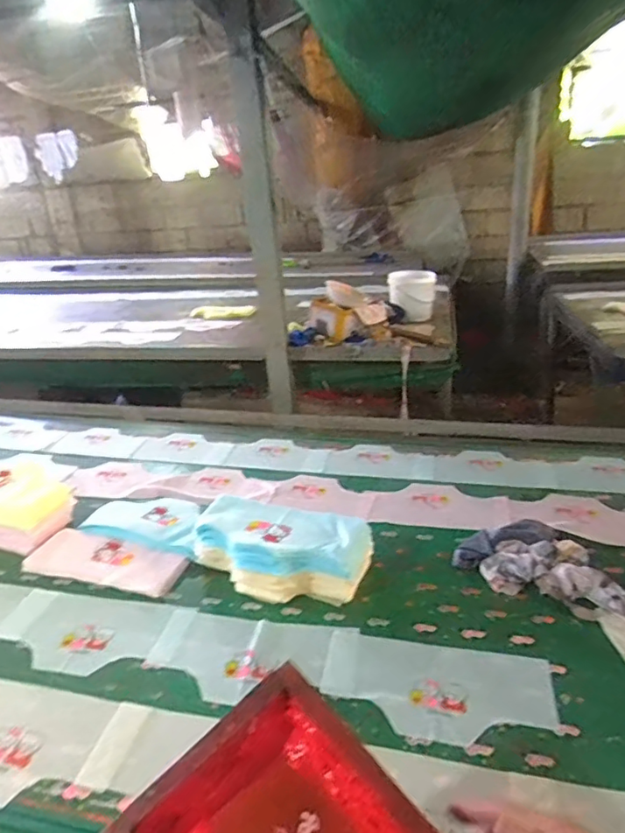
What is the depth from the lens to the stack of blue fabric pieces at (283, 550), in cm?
102.4
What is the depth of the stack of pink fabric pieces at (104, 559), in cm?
109.2
